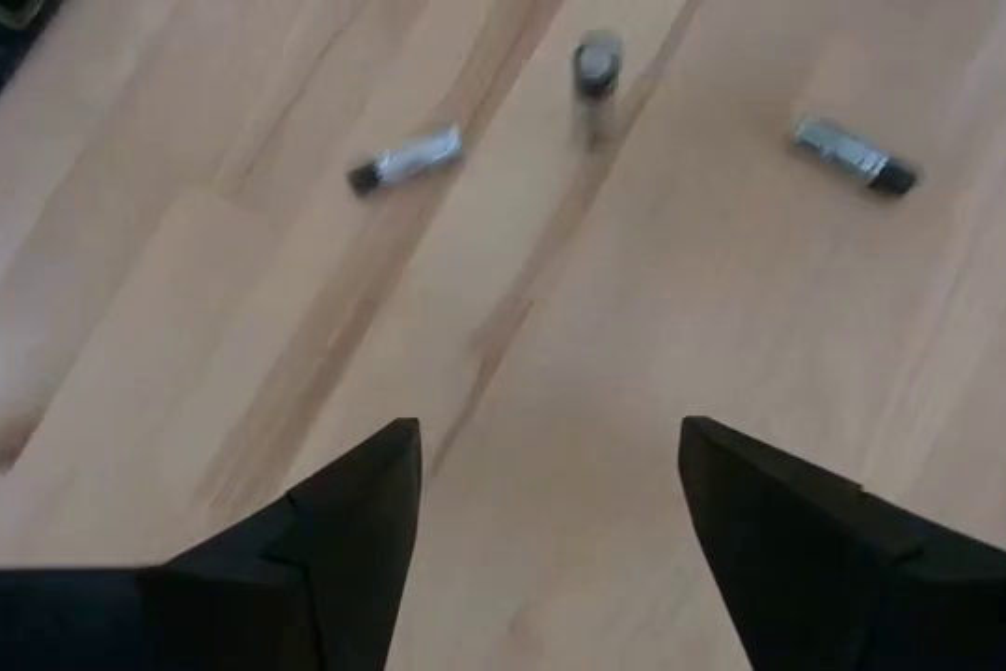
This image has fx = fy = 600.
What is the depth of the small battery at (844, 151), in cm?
20.0
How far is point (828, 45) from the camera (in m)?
0.218
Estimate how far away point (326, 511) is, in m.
0.069
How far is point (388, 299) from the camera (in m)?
0.219
